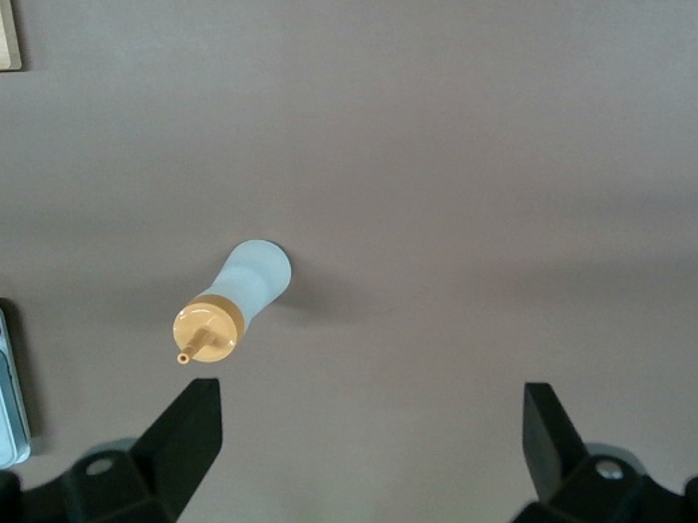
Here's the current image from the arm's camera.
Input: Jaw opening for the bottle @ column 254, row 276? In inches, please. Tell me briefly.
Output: About 1.9 inches.
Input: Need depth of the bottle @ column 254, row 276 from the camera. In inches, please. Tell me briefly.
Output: The camera is 19.2 inches from the bottle @ column 254, row 276.
